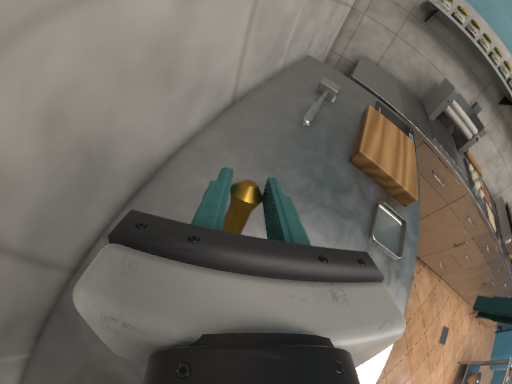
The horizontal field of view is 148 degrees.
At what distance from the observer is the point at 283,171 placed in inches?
15.29

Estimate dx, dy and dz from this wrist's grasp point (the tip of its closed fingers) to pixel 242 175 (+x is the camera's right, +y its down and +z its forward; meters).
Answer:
(-0.018, -0.023, 0.178)

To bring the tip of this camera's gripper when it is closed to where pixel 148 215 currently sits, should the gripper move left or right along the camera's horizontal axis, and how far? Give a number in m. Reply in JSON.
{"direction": "left", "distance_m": 0.035}

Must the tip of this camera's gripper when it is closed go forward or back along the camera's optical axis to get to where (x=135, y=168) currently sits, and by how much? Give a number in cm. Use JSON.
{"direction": "forward", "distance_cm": 8.5}

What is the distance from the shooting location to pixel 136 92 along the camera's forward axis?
18.5 cm

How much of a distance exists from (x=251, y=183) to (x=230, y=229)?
0.049 m

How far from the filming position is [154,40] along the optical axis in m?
0.154

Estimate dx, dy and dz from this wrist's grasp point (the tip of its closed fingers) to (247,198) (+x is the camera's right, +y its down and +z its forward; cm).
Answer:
(0.0, 1.3, -2.2)

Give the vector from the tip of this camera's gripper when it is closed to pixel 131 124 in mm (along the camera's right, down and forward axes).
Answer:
(-154, -80, 26)

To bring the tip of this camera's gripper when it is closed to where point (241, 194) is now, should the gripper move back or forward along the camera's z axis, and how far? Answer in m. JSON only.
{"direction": "back", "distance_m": 0.021}

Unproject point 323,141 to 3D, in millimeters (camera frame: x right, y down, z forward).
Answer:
(167, -125, 459)

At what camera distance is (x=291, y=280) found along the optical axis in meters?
0.060

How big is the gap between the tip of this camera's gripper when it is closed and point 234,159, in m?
0.200

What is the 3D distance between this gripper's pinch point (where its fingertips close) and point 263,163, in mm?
208

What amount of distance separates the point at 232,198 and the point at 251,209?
0.063 ft

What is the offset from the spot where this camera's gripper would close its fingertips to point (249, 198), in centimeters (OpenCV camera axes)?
(0.2, 1.3, -2.1)

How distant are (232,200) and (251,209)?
0.061 feet

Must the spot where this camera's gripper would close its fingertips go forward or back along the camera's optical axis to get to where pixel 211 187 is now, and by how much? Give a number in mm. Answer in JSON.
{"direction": "back", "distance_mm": 54}

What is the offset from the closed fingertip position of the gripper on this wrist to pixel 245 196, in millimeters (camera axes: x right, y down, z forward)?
(-1, 11, -22)

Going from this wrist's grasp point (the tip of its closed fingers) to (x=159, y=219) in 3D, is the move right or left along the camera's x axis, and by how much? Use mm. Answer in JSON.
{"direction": "left", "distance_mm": 30}
